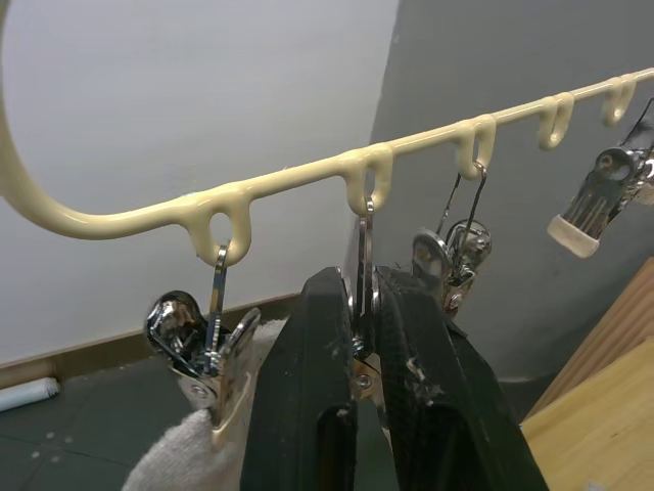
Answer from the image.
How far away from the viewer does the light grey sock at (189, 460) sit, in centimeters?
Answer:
Looks like 11 centimeters.
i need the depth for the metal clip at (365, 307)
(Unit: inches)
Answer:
The metal clip at (365, 307) sits about 4 inches away.
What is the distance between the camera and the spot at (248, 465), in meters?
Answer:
0.06 meters, roughly.
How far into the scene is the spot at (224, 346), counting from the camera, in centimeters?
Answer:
Roughly 10 centimeters.
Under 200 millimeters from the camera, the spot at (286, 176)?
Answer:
yes
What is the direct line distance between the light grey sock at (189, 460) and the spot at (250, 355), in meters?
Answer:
My estimate is 0.04 meters.
